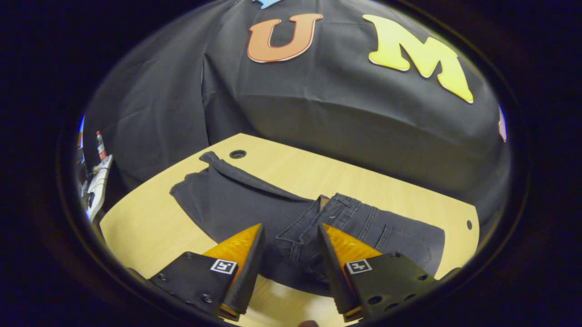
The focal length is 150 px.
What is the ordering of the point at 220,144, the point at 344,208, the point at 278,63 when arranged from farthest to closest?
the point at 220,144 → the point at 278,63 → the point at 344,208

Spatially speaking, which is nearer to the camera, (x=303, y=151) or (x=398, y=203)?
(x=398, y=203)

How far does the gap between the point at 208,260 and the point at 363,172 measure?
42.1cm

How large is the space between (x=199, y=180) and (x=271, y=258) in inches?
10.04

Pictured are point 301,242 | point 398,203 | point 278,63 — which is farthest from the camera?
point 278,63

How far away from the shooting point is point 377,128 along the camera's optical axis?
0.33 metres

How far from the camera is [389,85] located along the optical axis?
0.832 feet

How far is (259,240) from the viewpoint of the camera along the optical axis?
114 millimetres

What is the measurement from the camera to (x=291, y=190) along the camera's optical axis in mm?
315

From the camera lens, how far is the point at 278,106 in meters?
0.45

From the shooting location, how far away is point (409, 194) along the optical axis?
304 millimetres

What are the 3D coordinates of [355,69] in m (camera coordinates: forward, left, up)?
(0.278, -0.173, 0.302)

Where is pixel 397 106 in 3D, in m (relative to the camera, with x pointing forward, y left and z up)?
(0.271, -0.275, 0.182)

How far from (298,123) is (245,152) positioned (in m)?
0.20

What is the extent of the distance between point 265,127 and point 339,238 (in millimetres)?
497

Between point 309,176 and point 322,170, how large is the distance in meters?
0.05

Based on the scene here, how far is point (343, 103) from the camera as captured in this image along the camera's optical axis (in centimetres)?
34.8

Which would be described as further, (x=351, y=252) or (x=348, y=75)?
(x=348, y=75)

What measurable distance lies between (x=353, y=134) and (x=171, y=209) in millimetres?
514

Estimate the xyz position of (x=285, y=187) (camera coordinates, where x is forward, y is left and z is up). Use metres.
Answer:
(0.324, 0.013, -0.050)

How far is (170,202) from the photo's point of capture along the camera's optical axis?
0.24 metres

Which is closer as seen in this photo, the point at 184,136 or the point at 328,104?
the point at 328,104

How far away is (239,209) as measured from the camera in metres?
0.24
